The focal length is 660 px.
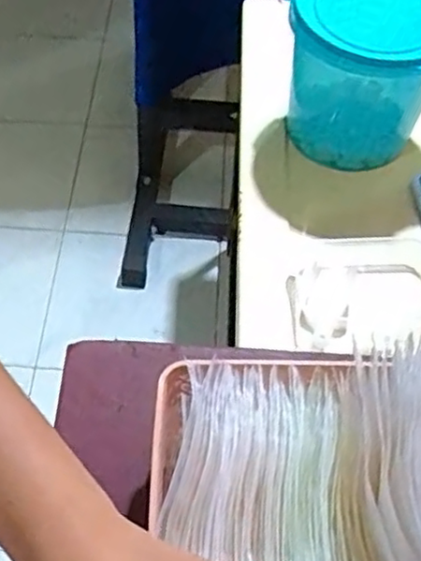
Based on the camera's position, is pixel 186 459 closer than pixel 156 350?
Yes

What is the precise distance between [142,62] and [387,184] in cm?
95.0

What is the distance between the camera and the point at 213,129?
61.34 inches

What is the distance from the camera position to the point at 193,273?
1624 millimetres

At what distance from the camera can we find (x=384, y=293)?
835 mm

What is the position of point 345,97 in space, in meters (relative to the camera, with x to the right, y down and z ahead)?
(0.184, -0.249, 0.955)

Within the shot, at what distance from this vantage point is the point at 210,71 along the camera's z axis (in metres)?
1.501

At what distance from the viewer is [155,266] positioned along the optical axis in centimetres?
164.2

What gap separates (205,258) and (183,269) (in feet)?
0.205

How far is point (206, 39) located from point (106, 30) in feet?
3.560

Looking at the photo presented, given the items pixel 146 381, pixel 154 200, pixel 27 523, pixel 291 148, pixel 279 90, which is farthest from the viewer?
pixel 154 200

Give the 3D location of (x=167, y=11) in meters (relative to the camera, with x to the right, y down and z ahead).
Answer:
(-0.096, -0.581, 1.499)

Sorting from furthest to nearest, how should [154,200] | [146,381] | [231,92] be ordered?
[154,200]
[231,92]
[146,381]

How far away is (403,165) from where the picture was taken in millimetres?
914

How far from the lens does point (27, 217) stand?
1.759 meters

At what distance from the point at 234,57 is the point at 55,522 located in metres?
1.271

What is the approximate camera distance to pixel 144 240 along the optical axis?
5.450 ft

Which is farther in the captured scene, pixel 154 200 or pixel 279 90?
pixel 154 200

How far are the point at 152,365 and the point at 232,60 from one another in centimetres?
96.2

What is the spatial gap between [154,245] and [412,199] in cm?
85.3

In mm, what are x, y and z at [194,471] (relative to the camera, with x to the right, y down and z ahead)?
(-12, 142, 482)

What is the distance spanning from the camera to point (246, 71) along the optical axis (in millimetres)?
1334

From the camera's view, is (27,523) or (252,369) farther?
(252,369)
